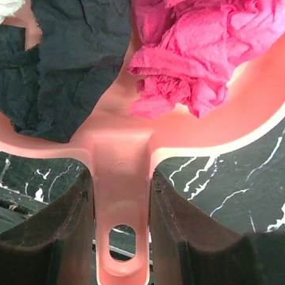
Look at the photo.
* **depth order the pink dustpan seen at 270,101 vs the spot at pixel 247,199 - farther:** the spot at pixel 247,199
* **the pink dustpan seen at 270,101 → the spot at pixel 12,148 length:** 0.103 meters
* **farther of the spot at pixel 245,152 and the spot at pixel 121,243:** the spot at pixel 121,243
* **range to the spot at pixel 83,56:** 0.109 meters
* **d(the spot at pixel 101,245, the spot at pixel 83,56):** 0.088 meters
* **the spot at pixel 101,245/the spot at pixel 220,55 closer to camera:** the spot at pixel 220,55
